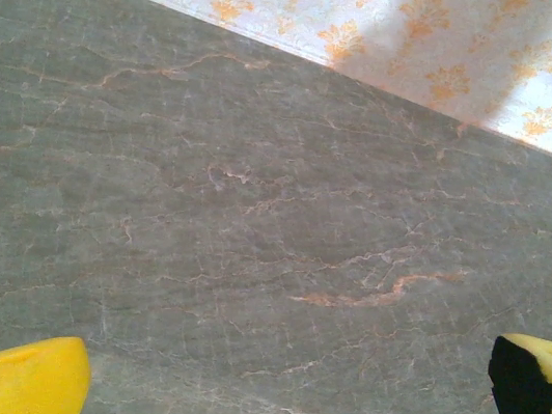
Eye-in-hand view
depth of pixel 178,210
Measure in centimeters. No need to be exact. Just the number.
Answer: 33
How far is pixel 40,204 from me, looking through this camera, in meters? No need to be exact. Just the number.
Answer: 0.30
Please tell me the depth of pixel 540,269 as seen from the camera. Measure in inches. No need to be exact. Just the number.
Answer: 16
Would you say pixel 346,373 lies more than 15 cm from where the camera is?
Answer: Yes.
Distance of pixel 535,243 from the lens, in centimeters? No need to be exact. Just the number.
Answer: 44
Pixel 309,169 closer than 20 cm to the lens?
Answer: No.
